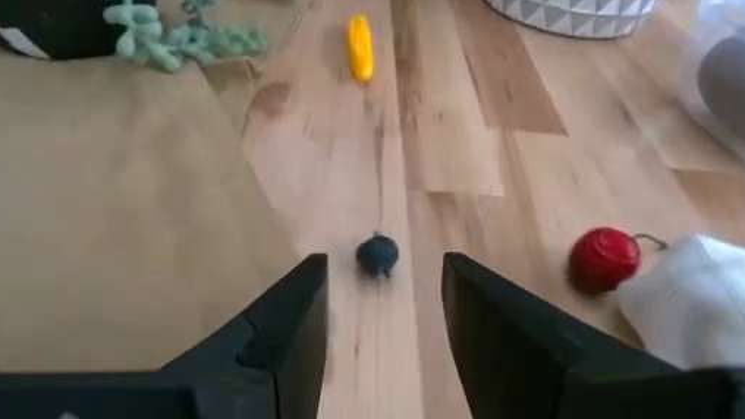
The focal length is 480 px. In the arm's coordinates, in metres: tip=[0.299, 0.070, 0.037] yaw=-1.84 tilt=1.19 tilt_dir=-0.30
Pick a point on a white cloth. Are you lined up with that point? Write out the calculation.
White cloth: at (713, 308)
Spot straight below the gripper: (367, 375)
Offset right in the picture ~ 0.093 m
Offset up in the picture ~ 0.006 m
Picture right, in the arm's axes = (cos(yaw), sin(yaw)) = (cos(-1.84), sin(-1.84)) = (-0.266, -0.964)
Picture up, in the arm's axes = (-sin(yaw), cos(yaw)) = (0.964, -0.266)
Move = offset right * picture right + offset up * picture up = 0.093 * (-0.266, -0.964) + 0.006 * (0.964, -0.266) = (-0.019, -0.091) m
New position = tip + move = (0.299, 0.070) + (-0.019, -0.091) = (0.280, -0.021) m
Distance to move = sqrt((-0.019)**2 + (-0.091)**2) = 0.093 m
Lined up (within 0.02 m)? 0.093 >= 0.02, so no
